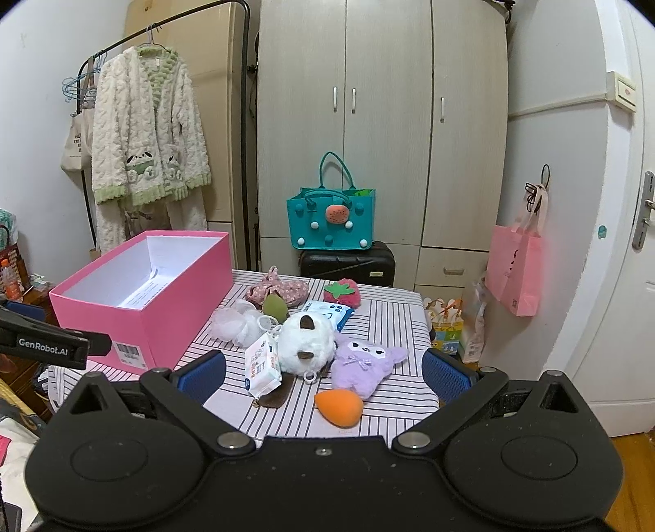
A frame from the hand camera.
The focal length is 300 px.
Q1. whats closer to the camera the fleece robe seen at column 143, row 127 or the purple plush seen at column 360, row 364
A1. The purple plush.

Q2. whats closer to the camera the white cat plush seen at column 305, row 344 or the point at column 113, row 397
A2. The point at column 113, row 397.

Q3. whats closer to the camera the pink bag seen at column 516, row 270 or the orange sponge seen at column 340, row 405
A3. The orange sponge.

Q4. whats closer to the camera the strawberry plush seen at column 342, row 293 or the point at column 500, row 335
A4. The strawberry plush seen at column 342, row 293.

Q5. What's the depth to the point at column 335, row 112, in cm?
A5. About 104.4 centimetres.

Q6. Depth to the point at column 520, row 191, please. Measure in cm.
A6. About 96.6 centimetres.

